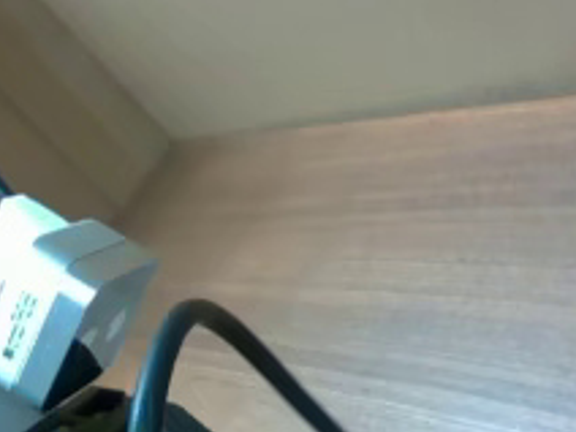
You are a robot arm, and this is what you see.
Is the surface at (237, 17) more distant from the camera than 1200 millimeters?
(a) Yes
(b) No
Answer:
b
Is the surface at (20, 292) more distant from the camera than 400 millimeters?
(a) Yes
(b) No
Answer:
b
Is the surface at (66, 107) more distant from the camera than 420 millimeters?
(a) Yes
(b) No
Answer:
a
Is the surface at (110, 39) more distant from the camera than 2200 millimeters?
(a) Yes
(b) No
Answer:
b
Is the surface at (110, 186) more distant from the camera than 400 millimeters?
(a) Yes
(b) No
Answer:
a
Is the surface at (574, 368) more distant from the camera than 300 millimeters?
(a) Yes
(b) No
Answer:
a
